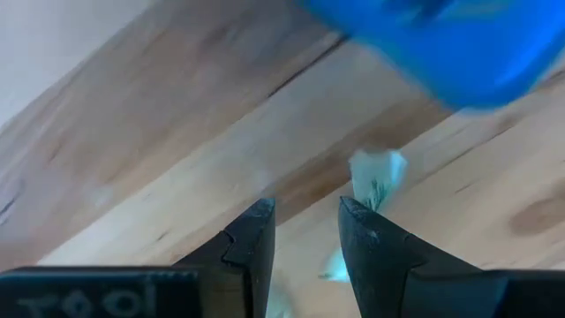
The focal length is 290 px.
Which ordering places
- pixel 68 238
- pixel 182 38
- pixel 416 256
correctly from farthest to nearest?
pixel 68 238
pixel 182 38
pixel 416 256

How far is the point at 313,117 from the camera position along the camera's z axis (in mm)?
98

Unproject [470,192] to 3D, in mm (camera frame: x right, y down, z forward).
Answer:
(73, 12, 112)

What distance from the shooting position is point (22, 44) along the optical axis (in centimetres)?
8.5

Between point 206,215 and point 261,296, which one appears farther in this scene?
point 206,215

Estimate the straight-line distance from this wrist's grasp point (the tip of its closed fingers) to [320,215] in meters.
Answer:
0.004

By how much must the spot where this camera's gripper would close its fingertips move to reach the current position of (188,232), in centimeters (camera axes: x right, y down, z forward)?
(-4.7, 0.8, 0.0)

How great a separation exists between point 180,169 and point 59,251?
0.197 ft

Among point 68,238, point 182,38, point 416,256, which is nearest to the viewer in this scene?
point 416,256

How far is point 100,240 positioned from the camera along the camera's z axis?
0.109m

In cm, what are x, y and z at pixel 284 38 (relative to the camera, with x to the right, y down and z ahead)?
(0.0, -3.8, 8.9)

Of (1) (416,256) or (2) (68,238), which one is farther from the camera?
(2) (68,238)

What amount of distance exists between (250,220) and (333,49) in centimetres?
5.9

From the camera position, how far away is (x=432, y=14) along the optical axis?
88 millimetres

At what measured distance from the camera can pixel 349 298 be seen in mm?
126

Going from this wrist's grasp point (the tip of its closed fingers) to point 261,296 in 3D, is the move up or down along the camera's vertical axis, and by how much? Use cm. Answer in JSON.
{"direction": "down", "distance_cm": 1.9}

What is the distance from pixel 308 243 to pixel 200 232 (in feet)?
0.140

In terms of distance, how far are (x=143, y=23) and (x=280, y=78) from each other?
0.044 m

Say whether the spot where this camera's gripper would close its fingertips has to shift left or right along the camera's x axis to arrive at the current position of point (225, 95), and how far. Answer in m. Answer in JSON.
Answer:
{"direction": "left", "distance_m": 0.029}

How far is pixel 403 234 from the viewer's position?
0.075 meters

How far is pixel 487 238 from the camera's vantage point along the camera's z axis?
120 mm

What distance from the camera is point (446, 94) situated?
9.7 cm

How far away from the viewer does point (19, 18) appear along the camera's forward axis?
83 mm

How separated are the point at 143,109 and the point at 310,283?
0.094 meters

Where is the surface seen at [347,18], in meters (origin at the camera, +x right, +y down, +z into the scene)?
(0.019, -0.044, 0.087)

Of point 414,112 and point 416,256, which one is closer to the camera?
point 416,256
